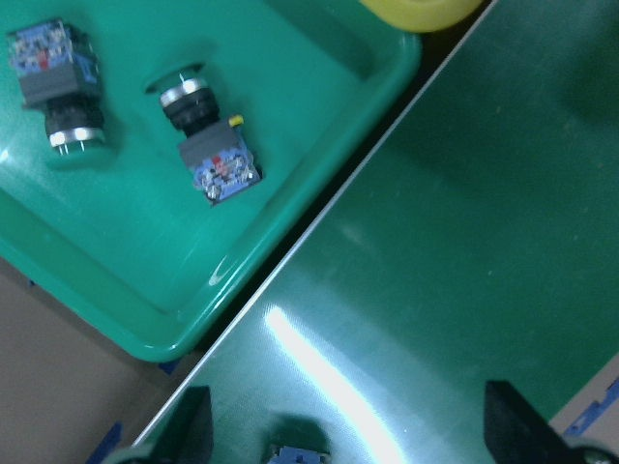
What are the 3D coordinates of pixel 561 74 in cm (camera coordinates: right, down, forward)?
(10.7, -6.7, 19.1)

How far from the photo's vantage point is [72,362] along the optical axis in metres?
0.30

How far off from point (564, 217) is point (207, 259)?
198 mm

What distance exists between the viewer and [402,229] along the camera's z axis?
0.20 m

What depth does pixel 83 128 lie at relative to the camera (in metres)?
0.25

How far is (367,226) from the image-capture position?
0.676 feet

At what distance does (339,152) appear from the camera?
0.802ft

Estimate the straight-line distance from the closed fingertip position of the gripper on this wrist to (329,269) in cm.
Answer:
6.4

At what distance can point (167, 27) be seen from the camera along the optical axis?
0.860 ft

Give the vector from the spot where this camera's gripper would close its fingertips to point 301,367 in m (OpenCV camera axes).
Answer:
(-0.017, 0.008, 0.059)

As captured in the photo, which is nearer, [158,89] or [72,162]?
[158,89]

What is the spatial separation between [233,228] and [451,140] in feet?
0.47

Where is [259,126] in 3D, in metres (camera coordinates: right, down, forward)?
(-0.031, -0.063, 0.269)

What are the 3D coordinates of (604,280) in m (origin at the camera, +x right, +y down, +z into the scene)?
(0.133, 0.022, 0.203)

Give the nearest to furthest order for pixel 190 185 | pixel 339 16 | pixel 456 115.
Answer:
1. pixel 456 115
2. pixel 339 16
3. pixel 190 185

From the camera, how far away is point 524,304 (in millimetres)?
207

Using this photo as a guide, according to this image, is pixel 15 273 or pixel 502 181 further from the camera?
pixel 15 273

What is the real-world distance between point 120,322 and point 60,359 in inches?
2.64

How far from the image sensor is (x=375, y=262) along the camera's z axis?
0.21 metres

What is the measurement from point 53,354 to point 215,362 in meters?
0.15

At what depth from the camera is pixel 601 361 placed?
20.8 centimetres

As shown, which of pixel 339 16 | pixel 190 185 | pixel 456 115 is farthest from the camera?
pixel 190 185

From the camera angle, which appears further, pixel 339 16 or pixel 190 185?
pixel 190 185

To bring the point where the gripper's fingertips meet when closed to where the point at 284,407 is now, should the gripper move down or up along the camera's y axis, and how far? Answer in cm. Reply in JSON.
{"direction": "down", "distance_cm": 2.9}

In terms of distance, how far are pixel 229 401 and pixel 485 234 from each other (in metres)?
0.15

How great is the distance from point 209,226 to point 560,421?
262 mm

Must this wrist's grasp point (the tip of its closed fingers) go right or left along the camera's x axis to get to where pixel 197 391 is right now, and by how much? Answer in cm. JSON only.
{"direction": "left", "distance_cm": 4.7}
